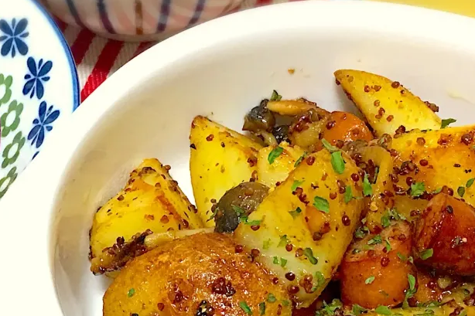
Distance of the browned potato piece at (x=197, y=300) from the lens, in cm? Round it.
31 cm
